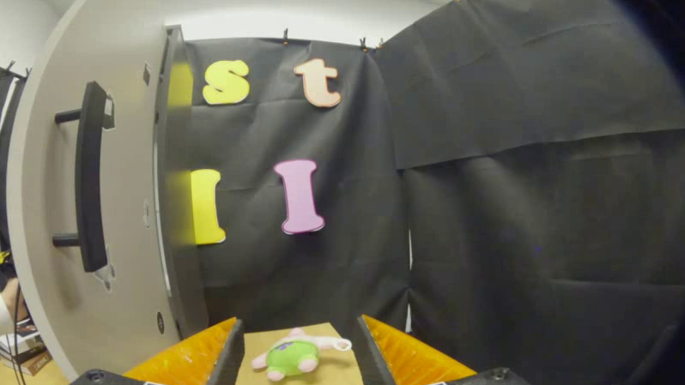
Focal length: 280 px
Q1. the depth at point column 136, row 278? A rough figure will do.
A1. 25 centimetres, roughly.

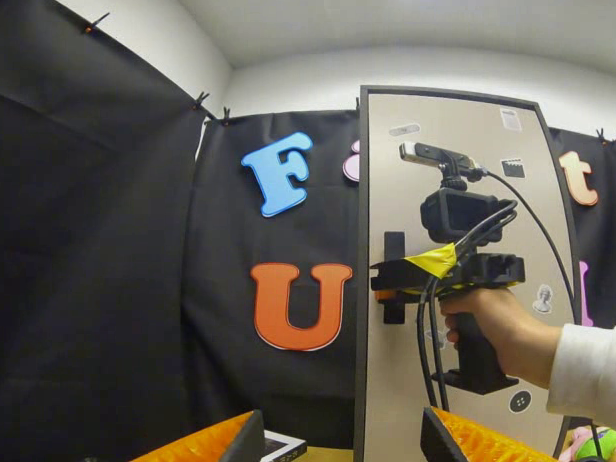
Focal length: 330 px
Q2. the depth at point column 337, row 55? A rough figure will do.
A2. 193 centimetres, roughly.

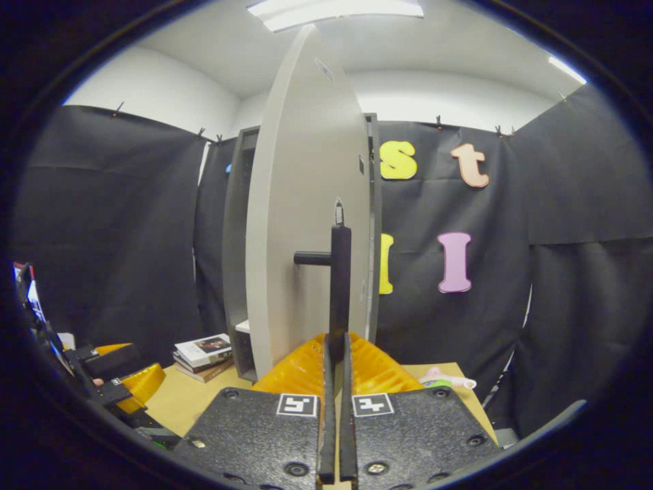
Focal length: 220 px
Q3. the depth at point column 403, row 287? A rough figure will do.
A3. 78 centimetres, roughly.

